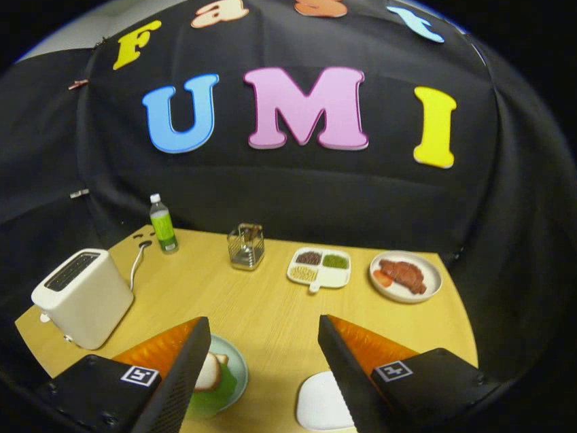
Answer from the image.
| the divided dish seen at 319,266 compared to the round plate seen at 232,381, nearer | the round plate |
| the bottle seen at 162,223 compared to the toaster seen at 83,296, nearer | the toaster |
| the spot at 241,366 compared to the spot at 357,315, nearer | the spot at 241,366 |
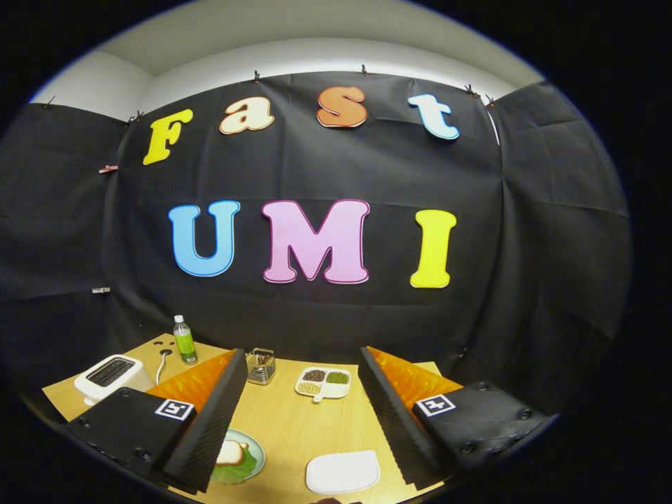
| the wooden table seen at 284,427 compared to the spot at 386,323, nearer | the wooden table seen at 284,427 |
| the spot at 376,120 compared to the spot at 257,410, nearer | the spot at 257,410 |
